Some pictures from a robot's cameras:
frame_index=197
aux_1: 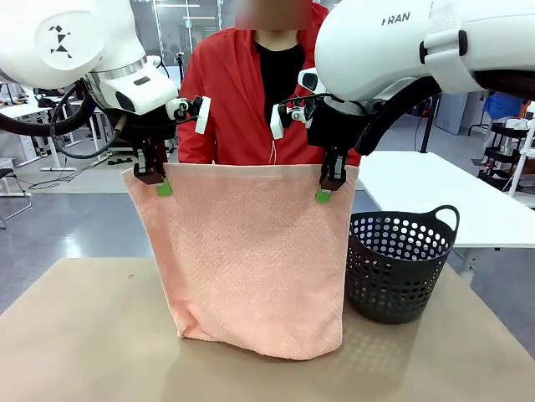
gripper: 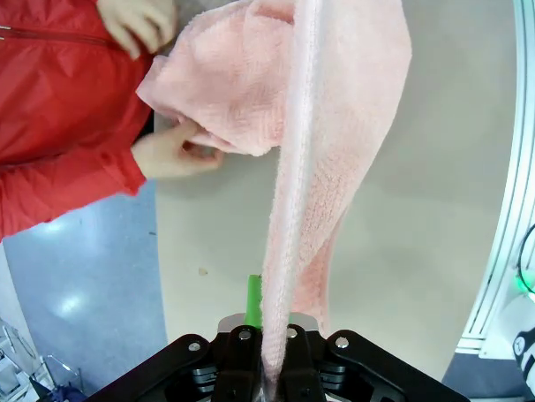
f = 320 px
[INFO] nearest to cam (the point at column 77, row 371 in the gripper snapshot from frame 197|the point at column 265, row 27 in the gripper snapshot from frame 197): the point at column 265, row 27 in the gripper snapshot from frame 197
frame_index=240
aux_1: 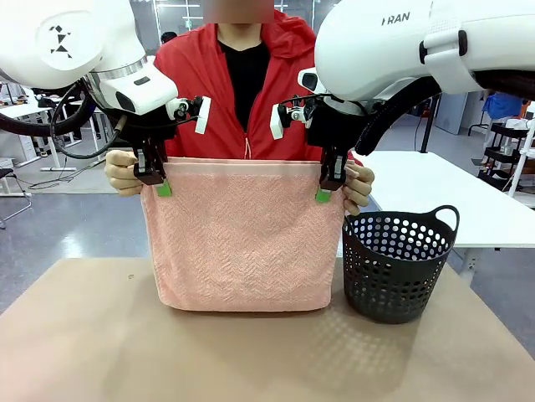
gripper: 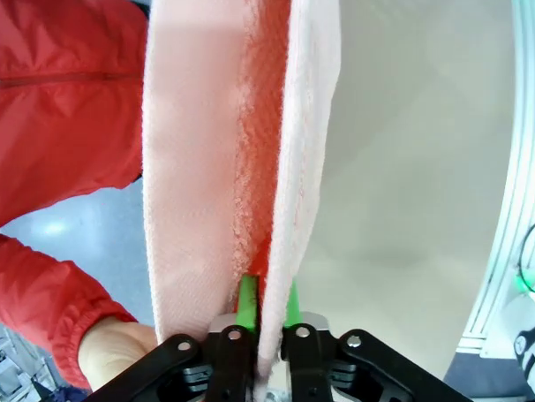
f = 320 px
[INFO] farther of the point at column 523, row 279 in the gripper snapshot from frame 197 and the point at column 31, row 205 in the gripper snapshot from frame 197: the point at column 523, row 279 in the gripper snapshot from frame 197
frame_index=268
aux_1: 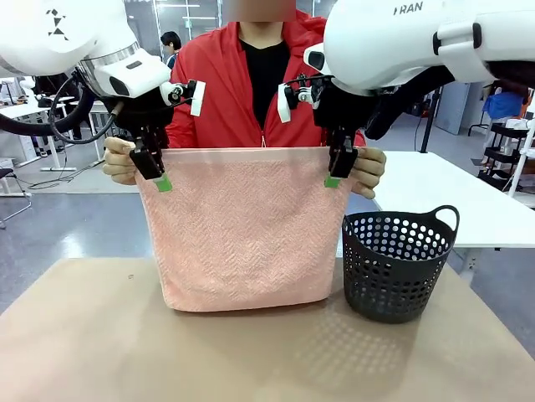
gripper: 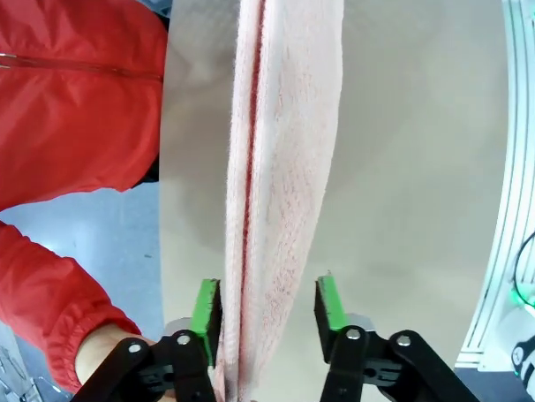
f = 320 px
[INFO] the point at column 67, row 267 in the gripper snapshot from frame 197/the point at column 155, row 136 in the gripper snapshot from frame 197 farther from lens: the point at column 67, row 267 in the gripper snapshot from frame 197
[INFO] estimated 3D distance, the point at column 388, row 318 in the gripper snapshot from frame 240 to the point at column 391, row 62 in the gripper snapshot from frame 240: 417 millimetres
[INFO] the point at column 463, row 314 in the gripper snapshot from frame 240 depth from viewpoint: 462 millimetres
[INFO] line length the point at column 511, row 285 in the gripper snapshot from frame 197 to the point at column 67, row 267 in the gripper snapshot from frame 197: 2589 millimetres
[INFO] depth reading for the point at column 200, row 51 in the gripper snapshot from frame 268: 516 millimetres
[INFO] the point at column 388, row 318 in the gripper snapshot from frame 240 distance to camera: 505 millimetres
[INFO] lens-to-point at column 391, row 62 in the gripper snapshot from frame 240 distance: 412 millimetres
